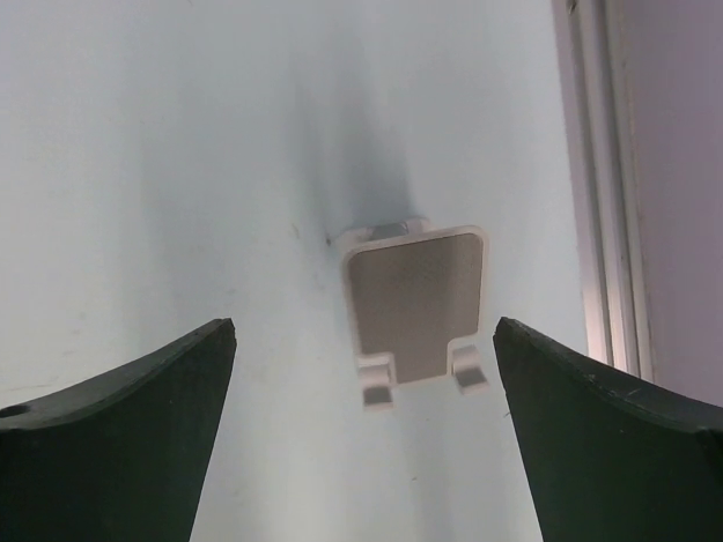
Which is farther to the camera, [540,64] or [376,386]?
[540,64]

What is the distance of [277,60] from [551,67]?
0.189 metres

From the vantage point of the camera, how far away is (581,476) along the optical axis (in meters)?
0.089

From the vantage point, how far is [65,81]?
0.296 m

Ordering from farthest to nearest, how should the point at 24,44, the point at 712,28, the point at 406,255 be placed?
the point at 24,44, the point at 712,28, the point at 406,255

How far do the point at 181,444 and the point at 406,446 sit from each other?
0.236 m

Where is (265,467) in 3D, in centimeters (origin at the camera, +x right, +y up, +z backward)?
(-6.7, -13.6, -31.2)

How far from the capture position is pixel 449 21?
308mm

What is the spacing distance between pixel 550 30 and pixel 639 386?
305 mm

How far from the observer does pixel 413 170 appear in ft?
1.017

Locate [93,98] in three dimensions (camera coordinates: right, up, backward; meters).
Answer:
(-0.176, 0.113, -0.297)

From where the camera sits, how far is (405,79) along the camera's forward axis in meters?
0.307

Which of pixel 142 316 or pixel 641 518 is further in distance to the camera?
pixel 142 316

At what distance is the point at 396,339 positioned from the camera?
226mm

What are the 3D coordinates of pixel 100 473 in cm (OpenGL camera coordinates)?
(-4.4, -3.4, -7.6)

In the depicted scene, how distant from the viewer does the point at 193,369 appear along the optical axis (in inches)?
4.55

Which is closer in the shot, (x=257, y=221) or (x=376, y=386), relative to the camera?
(x=376, y=386)

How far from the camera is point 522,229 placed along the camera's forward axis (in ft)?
1.033

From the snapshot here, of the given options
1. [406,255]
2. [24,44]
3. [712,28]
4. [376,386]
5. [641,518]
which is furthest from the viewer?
[24,44]

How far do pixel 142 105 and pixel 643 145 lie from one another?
1.160 feet

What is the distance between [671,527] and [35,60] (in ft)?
1.268

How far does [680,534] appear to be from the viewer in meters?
0.065

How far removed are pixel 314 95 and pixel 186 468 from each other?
0.840 feet
